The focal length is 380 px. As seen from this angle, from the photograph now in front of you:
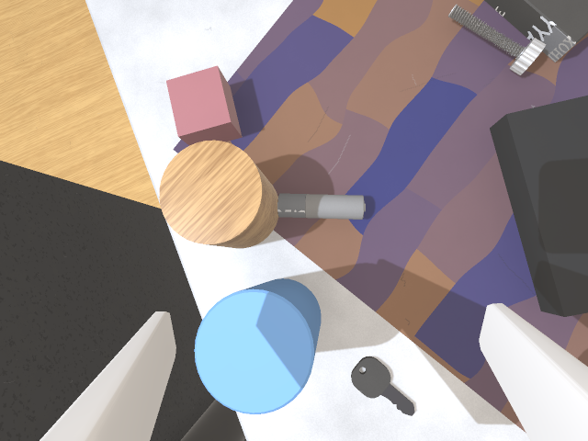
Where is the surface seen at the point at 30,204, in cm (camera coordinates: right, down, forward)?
(-39.2, -2.4, 57.0)

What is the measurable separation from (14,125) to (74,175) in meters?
0.267

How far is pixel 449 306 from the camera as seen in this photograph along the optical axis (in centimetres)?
22.2

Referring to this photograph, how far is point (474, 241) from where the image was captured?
0.224 metres

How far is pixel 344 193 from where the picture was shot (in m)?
0.235

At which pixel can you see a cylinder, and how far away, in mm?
(259, 345), 143 mm

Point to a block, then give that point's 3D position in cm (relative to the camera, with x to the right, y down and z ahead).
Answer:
[203, 107], at (-5.2, -6.5, 22.0)

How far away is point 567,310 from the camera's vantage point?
19.5 centimetres

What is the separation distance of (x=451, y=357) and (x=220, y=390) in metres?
0.141

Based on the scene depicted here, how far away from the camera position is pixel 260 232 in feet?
0.689

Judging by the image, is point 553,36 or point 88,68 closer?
point 553,36

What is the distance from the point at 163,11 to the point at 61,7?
126.9 centimetres

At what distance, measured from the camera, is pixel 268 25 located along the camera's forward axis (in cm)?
25.2

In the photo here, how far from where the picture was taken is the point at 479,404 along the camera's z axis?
0.706 feet

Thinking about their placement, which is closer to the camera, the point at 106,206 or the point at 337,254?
the point at 337,254

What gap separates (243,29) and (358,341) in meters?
0.211

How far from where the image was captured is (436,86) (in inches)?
9.28

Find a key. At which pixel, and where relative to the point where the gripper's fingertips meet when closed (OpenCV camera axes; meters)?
(378,384), offset (0.039, 0.063, 0.108)

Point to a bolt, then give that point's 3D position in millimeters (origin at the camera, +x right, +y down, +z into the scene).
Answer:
(497, 39), at (119, -106, 224)

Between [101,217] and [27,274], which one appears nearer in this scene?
[27,274]

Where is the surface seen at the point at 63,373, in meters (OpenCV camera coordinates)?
(-0.301, 0.200, 0.501)

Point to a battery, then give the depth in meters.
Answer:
(321, 206), 0.221 meters
